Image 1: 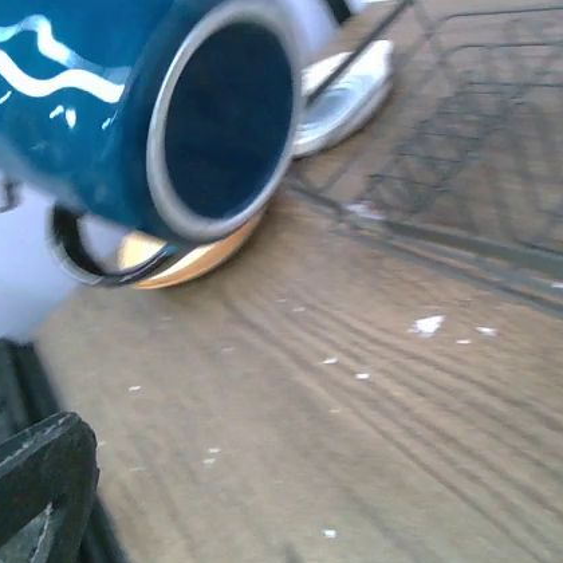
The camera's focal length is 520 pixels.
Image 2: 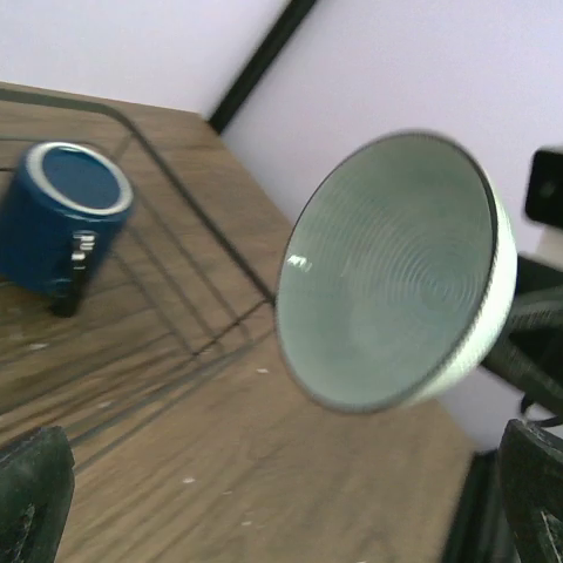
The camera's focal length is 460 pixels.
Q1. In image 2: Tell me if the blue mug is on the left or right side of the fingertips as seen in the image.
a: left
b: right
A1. a

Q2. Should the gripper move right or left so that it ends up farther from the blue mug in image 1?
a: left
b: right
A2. b

